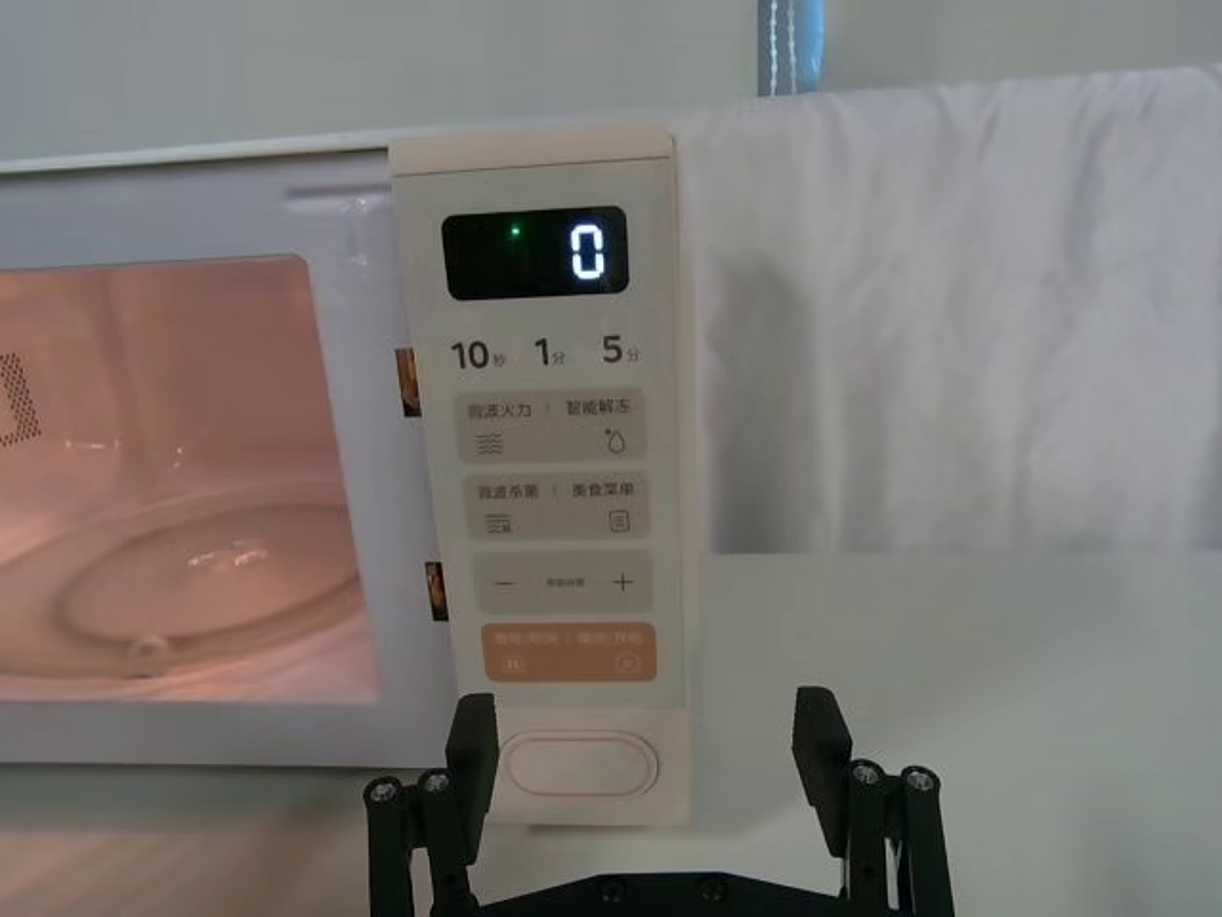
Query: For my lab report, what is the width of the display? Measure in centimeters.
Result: 2.4cm.
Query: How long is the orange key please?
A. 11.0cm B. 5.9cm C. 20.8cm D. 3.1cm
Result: B. 5.9cm
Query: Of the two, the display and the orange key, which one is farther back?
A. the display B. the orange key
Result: B. the orange key
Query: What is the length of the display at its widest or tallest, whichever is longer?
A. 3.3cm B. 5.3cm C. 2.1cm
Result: B. 5.3cm
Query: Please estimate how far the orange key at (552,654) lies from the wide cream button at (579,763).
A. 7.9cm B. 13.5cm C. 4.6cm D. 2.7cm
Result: C. 4.6cm
